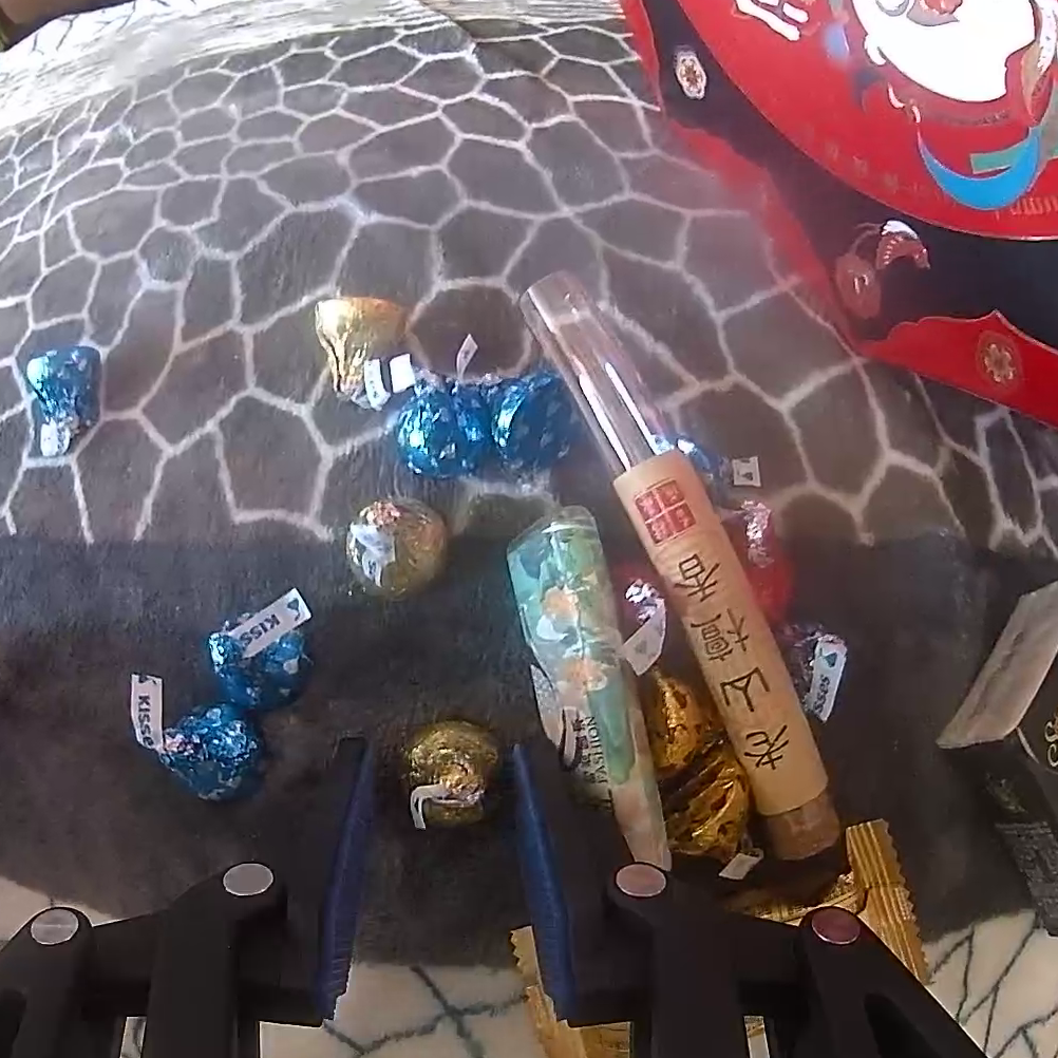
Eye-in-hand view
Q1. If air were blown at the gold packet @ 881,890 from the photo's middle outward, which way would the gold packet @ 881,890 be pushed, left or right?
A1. Right.

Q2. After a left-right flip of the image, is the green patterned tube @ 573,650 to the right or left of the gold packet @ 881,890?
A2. Right.

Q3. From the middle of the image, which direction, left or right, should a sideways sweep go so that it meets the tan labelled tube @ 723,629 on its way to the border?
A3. Right.

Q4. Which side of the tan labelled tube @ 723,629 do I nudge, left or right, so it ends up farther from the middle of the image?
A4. Left.

